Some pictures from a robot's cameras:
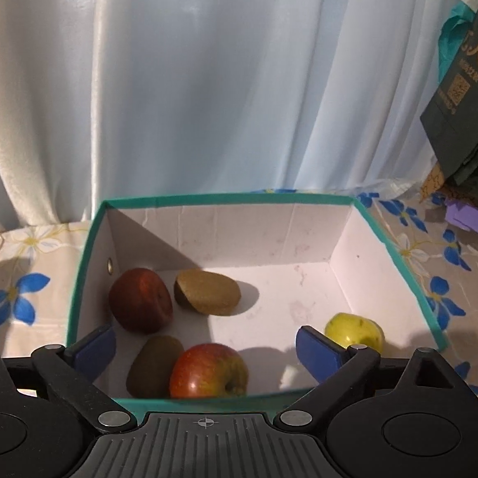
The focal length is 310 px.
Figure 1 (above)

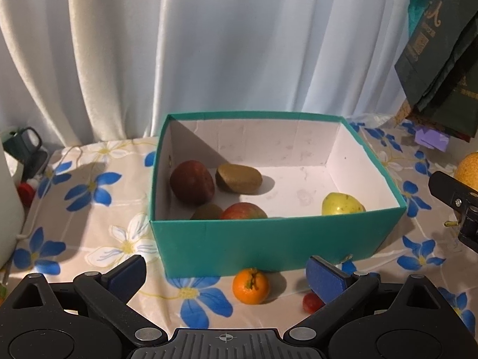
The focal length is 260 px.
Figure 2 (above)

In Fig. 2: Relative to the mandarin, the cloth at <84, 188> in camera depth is farther.
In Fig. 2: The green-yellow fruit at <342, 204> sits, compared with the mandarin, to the right in the photo.
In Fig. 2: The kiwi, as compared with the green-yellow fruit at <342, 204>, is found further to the left in the image.
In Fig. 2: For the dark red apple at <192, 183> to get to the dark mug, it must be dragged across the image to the left.
